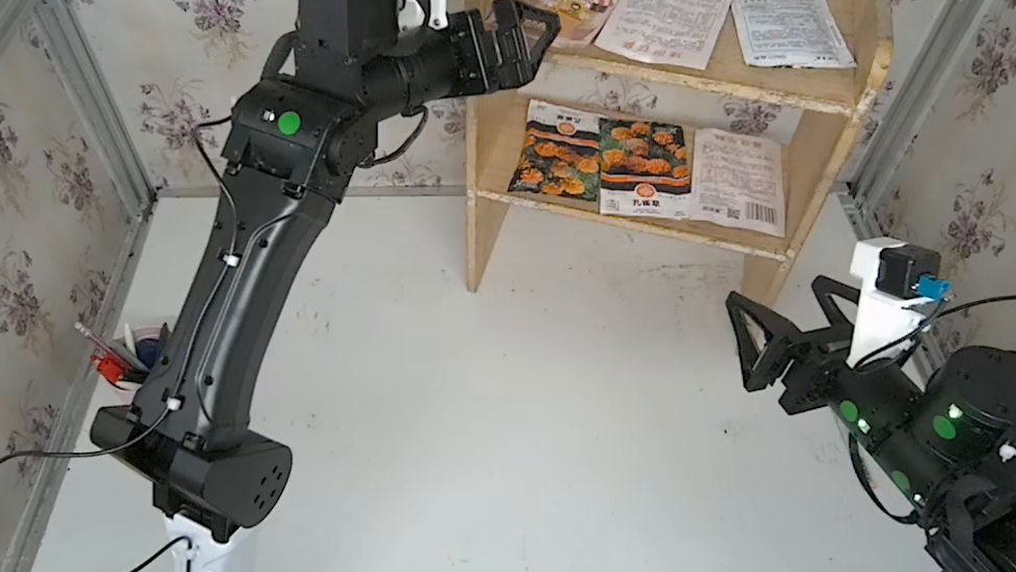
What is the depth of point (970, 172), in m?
1.021
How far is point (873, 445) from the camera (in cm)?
53.6
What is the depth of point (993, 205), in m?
1.006
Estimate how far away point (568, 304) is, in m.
1.095
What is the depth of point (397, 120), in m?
1.154
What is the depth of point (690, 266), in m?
1.136
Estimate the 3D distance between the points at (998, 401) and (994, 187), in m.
0.697
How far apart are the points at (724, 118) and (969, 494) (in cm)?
83.0
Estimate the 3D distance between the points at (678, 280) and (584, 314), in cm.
15.7
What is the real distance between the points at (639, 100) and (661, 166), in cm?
24.2
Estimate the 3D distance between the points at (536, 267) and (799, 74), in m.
0.491
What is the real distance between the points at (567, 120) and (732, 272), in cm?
35.2
